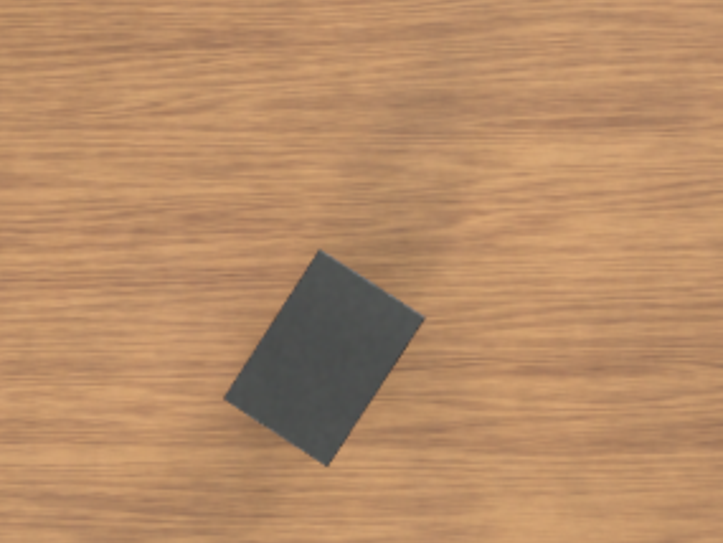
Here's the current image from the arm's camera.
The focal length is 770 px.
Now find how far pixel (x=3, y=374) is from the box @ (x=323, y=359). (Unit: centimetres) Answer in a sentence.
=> I get 18.0 cm.
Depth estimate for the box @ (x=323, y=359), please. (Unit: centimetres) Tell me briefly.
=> About 29.5 cm.
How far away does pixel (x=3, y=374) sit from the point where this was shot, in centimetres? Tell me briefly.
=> Estimated at 36.7 cm.
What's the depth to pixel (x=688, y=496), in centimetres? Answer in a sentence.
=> Pixel (x=688, y=496) sits about 37.3 cm away.
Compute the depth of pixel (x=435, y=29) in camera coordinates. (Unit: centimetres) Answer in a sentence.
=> The depth is 38.3 cm.
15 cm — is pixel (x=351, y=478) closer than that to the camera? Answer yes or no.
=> No
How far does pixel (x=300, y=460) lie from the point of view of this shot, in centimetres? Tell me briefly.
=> Depth: 36.8 cm.
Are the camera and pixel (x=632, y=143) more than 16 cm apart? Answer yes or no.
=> Yes
